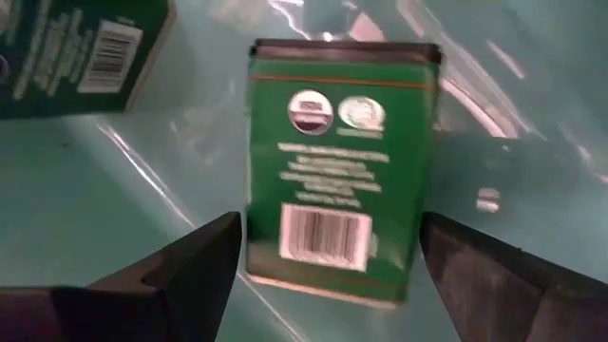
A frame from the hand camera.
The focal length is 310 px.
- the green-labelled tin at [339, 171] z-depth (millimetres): 89
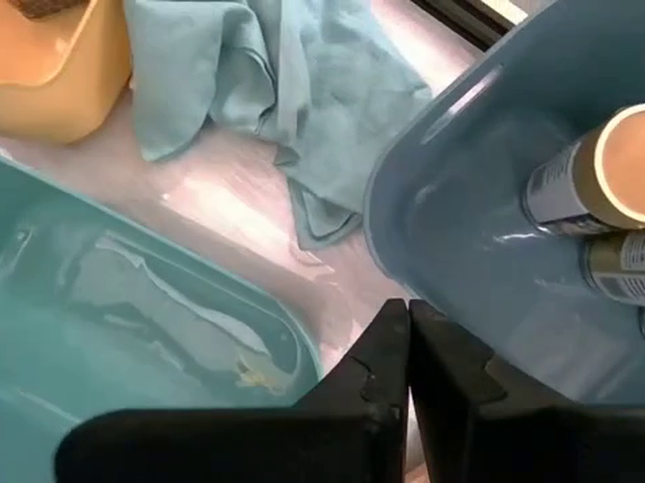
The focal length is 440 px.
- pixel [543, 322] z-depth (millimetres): 296
